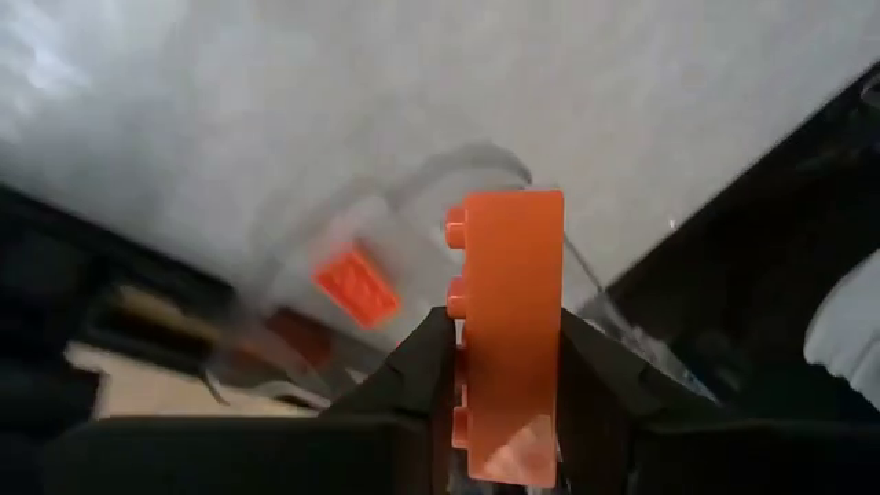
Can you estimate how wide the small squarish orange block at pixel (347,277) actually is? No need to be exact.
3 centimeters.
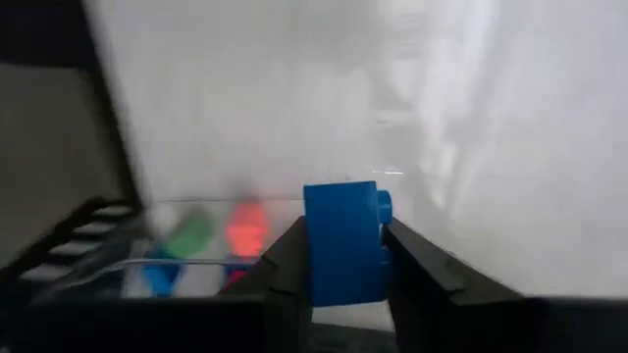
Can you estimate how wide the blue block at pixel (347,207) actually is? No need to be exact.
2 centimeters.
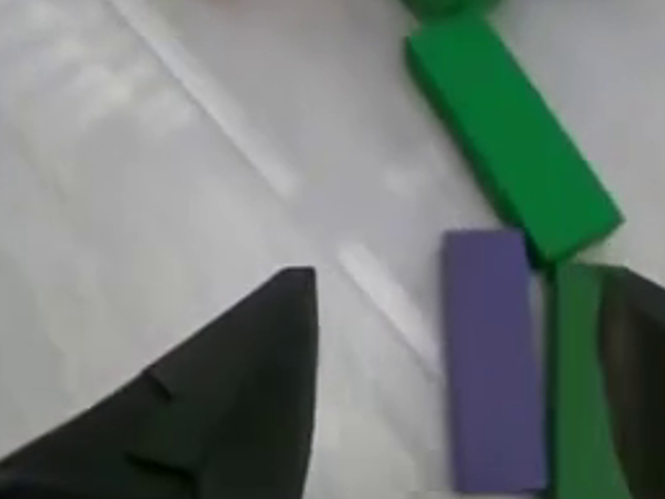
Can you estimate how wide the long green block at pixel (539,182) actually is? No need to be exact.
3 centimeters.
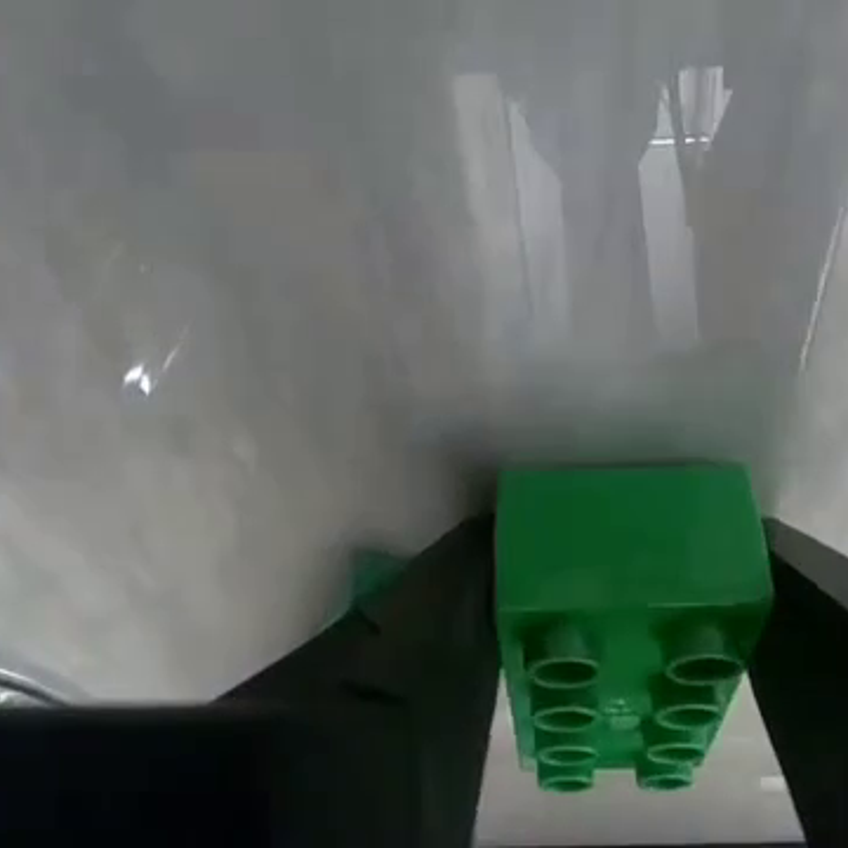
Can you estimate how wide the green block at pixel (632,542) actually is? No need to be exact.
3 centimeters.
